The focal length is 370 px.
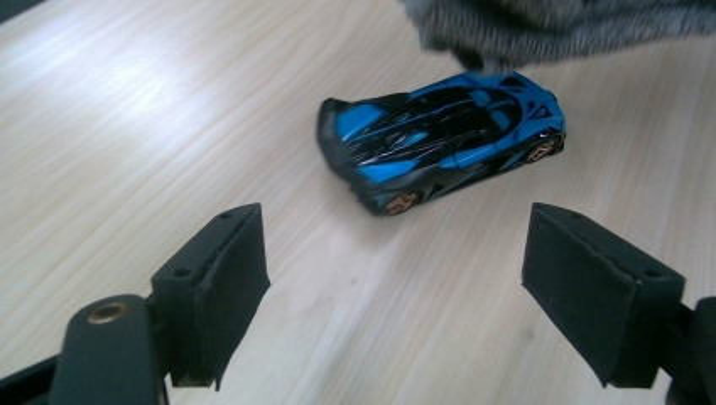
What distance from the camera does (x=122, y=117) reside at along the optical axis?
24.6cm

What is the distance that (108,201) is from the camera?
0.694 feet

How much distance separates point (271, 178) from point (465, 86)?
128 millimetres

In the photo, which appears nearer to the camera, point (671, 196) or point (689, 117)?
point (671, 196)

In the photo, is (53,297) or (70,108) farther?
(70,108)

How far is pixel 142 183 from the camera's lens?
21.8 cm

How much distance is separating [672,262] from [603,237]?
0.536ft

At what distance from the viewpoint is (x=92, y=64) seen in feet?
0.90

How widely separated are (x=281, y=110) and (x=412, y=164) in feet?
0.35

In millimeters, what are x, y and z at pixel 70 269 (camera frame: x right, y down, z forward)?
(-151, 35, 190)

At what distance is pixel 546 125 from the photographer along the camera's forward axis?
20.8 centimetres

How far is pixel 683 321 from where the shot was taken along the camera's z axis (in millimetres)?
60

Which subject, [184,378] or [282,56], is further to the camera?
[282,56]

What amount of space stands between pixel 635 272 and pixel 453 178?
0.14 meters

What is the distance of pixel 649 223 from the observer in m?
0.20

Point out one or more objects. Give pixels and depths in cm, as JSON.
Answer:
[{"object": "car", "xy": [443, 140], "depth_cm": 19.7}, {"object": "wooden table", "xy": [127, 127], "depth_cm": 24.1}, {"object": "cloth", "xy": [547, 29], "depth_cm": 14.0}]

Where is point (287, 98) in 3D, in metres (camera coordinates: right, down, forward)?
(-0.049, -0.072, 0.253)

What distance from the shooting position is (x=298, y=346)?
0.556 feet
